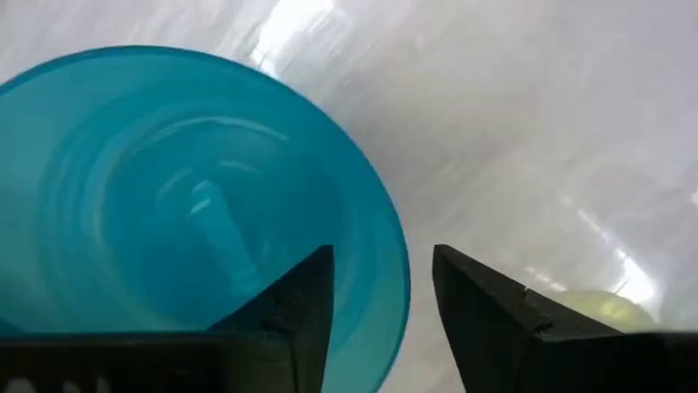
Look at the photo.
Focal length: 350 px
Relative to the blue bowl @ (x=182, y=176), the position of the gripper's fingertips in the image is lower.
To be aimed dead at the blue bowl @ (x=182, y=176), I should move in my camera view up.
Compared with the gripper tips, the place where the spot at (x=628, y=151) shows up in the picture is higher.
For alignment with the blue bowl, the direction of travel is left.
